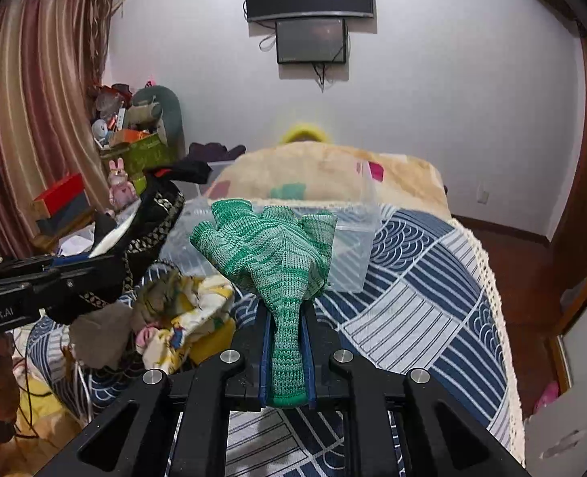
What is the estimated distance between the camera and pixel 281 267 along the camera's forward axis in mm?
101

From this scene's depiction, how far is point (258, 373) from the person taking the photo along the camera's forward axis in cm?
6.7

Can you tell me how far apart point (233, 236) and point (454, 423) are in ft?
0.360

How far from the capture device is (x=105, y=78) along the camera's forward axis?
4.376 ft

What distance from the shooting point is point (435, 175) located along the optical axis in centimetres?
71.5

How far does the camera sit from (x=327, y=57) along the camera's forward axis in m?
1.106

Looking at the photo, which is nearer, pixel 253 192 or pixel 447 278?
pixel 447 278

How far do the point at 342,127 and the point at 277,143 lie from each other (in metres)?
0.430

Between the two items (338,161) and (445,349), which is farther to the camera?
(338,161)

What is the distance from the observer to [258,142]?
1.577m

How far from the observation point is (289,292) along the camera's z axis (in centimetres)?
9.6

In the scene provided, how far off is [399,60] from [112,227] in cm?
160.0

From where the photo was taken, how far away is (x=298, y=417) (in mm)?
129

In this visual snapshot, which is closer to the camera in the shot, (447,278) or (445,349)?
(445,349)

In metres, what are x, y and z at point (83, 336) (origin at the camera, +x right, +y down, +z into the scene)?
(-0.165, 0.076, 0.134)

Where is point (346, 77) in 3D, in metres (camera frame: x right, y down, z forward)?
(0.314, -0.933, 1.214)

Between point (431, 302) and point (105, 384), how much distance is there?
11.44 inches

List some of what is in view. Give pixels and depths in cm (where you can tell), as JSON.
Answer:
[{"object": "bed", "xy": [430, 303], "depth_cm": 18.6}, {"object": "folded cream blanket", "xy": [329, 174], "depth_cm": 67.3}, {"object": "green knitted glove", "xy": [272, 251], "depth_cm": 10.5}, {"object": "clear plastic storage bin", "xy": [353, 238]}, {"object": "dark monitor", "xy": [311, 40], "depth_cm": 106.1}]
